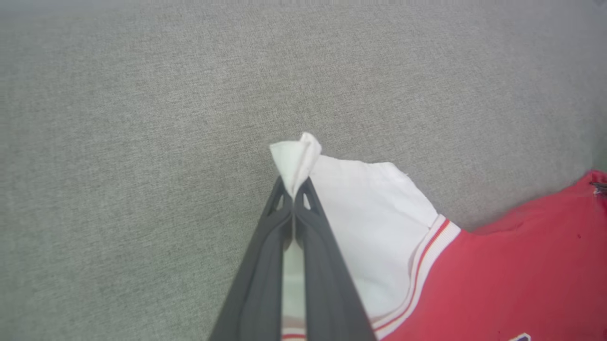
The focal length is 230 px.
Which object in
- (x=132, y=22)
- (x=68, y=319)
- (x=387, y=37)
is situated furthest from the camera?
(x=387, y=37)

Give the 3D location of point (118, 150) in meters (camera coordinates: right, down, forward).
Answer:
(-0.126, -0.007, 0.157)

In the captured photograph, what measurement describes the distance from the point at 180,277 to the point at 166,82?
0.141 meters

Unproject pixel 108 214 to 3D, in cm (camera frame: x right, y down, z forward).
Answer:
(-12.4, 3.4, 14.6)

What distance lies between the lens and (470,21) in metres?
0.268

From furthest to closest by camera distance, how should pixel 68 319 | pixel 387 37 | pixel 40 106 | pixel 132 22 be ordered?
pixel 387 37, pixel 132 22, pixel 40 106, pixel 68 319

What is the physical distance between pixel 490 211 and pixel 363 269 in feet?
0.458

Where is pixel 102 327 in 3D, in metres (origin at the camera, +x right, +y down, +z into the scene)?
(-0.118, 0.099, 0.130)

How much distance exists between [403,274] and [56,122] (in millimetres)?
261

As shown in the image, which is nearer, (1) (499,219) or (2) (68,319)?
(2) (68,319)

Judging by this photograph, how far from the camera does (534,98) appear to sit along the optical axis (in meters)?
0.255

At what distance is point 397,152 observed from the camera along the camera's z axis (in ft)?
0.646

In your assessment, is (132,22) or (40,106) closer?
(40,106)

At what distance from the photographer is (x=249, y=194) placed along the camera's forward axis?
166mm

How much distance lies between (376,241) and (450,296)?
69 millimetres

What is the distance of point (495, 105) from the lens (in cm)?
23.7

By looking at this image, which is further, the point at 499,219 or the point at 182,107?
the point at 499,219

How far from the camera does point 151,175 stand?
15.7cm

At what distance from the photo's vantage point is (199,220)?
0.155m

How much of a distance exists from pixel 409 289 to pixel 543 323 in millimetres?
140

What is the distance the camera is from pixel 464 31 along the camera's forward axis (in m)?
0.260

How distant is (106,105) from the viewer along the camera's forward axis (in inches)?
6.49

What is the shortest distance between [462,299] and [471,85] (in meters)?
0.200
